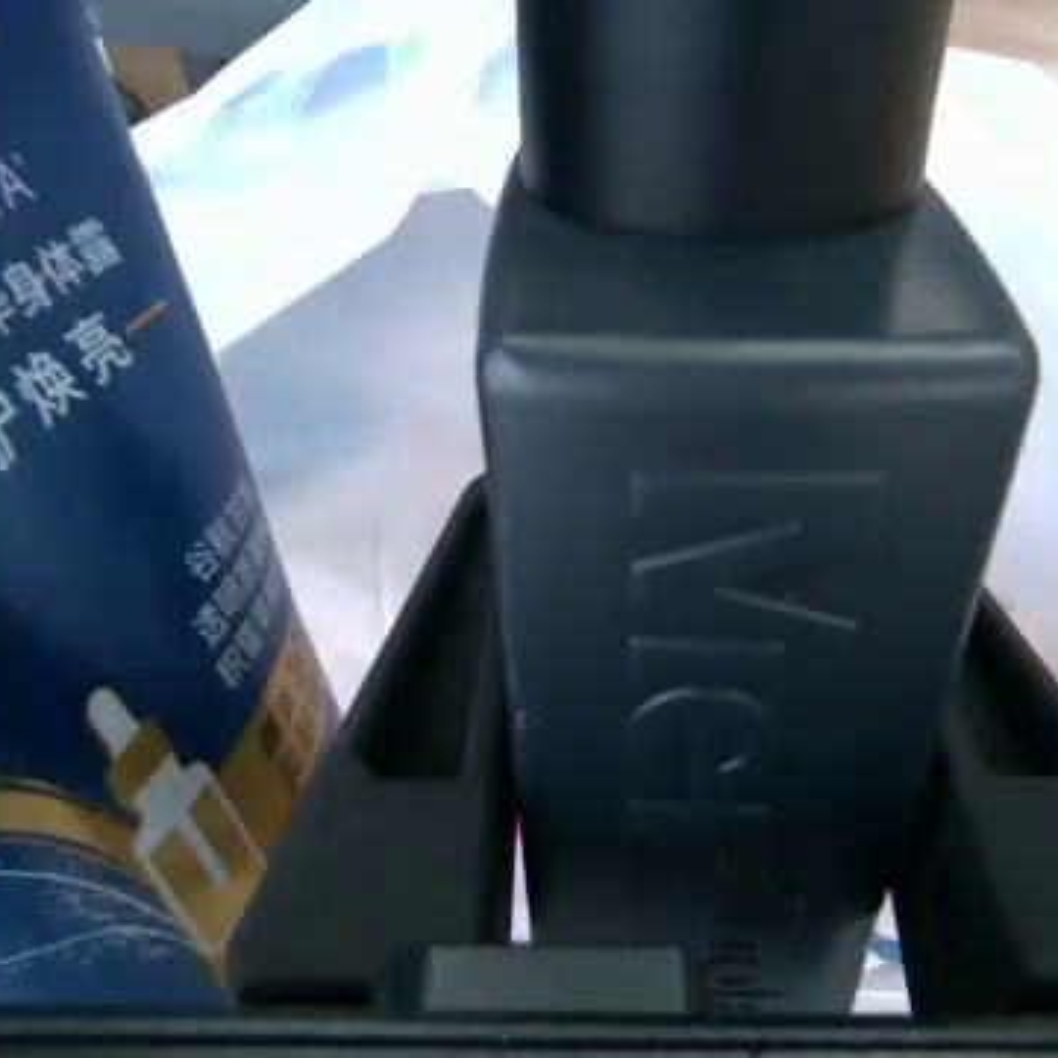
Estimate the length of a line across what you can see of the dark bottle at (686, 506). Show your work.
Physical span ≈ 3.2 cm
Opposite edges: (492, 506), (1000, 506)
Apparent span = 1000 - 492 = 508 px
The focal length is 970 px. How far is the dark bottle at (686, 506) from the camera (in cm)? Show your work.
Depth = focal length × physical span / apparent span = 970 × 3.2 / 508 = 6.1 cm
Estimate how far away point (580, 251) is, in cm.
6.2
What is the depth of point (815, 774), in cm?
7.6
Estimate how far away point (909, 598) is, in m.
0.07
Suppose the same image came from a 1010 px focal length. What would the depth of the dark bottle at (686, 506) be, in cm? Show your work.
Depth = focal length × physical span / apparent span = 1010 × 3.2 / 508 = 6.4 cm
